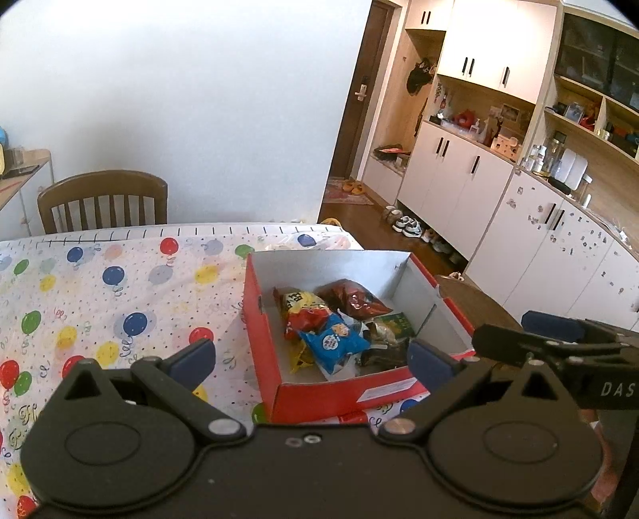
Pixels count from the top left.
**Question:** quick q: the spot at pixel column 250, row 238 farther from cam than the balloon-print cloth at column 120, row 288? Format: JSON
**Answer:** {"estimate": true}

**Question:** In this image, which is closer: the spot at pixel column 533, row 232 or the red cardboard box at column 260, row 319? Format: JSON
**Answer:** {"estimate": "red cardboard box at column 260, row 319"}

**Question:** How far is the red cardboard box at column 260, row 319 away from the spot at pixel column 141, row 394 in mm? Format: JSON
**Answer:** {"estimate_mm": 252}

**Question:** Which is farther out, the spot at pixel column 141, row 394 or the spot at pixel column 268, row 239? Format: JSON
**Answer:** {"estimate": "spot at pixel column 268, row 239"}

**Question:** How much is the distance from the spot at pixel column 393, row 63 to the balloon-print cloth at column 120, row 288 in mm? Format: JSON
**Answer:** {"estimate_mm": 2967}

